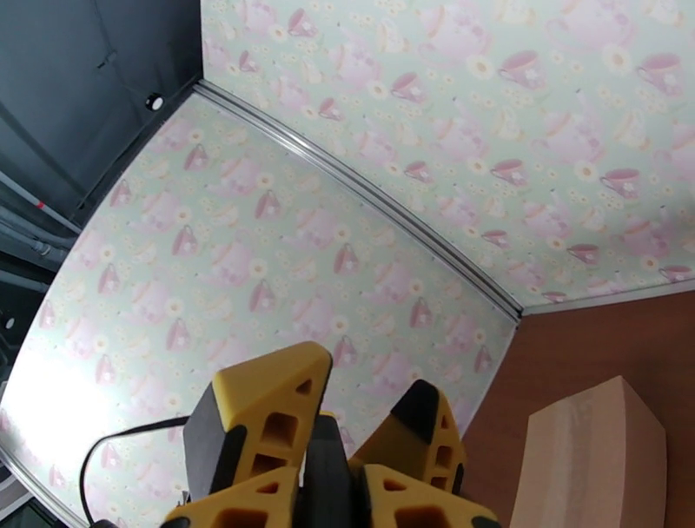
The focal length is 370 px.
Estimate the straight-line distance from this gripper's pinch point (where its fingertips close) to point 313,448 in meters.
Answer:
0.011

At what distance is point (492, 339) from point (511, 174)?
17.55 inches

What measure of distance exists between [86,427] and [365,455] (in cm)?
74.0

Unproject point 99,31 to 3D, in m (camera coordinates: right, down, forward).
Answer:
(-1.879, -2.077, 1.789)

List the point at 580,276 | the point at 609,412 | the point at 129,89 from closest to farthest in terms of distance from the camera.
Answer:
the point at 609,412, the point at 580,276, the point at 129,89

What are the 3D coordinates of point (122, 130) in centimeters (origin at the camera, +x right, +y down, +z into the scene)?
(-219.0, -165.7, 298.2)

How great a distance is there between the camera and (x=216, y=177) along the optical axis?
733mm

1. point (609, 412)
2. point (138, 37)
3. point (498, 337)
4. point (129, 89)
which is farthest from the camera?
point (129, 89)

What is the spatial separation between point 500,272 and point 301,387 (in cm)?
76.1

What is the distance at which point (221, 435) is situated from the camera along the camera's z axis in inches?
3.38

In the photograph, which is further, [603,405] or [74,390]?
[74,390]

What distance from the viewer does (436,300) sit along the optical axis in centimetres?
80.1

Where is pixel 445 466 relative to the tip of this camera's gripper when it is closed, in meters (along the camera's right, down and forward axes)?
(0.042, 0.021, 0.040)

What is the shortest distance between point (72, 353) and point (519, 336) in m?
0.979

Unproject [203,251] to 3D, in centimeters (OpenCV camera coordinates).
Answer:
(-26.7, -8.2, 71.0)

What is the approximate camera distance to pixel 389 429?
0.478 ft

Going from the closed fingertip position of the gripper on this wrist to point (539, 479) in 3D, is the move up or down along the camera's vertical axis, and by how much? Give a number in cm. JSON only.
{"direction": "down", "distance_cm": 13.5}

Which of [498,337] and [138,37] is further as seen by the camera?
[138,37]

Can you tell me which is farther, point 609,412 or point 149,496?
point 149,496

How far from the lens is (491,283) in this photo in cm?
80.6

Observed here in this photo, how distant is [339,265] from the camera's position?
0.764m

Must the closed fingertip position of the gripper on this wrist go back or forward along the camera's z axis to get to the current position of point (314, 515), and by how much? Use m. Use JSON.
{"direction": "back", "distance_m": 0.024}

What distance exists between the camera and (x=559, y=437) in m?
0.290

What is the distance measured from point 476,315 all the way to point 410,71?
0.573 m

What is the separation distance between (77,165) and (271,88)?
10.347 feet

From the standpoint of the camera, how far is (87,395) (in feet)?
2.009

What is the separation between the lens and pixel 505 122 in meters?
0.426
